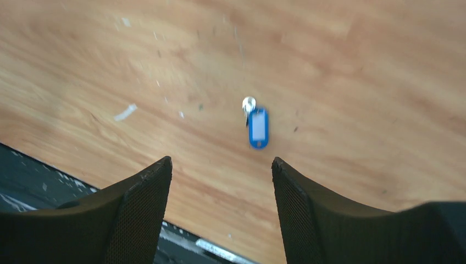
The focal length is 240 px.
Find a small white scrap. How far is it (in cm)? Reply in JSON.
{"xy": [118, 117], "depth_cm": 29.5}
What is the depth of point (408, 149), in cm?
26.3
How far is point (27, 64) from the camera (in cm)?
29.8
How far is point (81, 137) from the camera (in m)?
0.304
